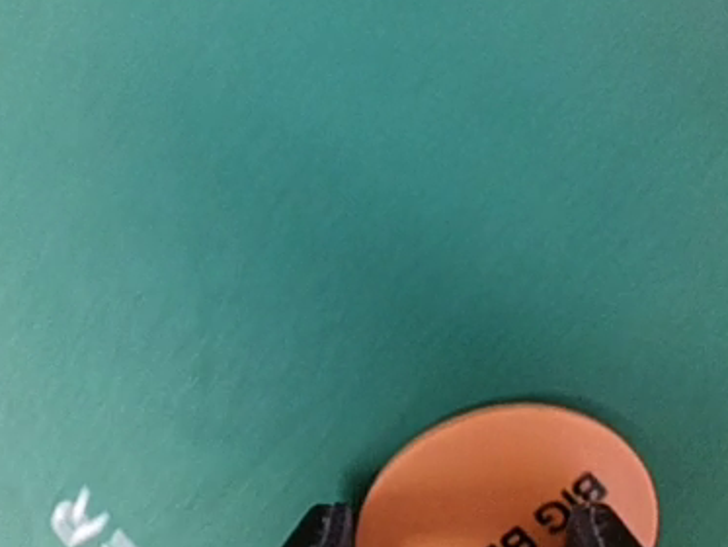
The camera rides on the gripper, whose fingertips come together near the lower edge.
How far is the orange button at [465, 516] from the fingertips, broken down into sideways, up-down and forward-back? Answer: You'd move 1 millimetre right, 5 millimetres up and 1 millimetre forward.
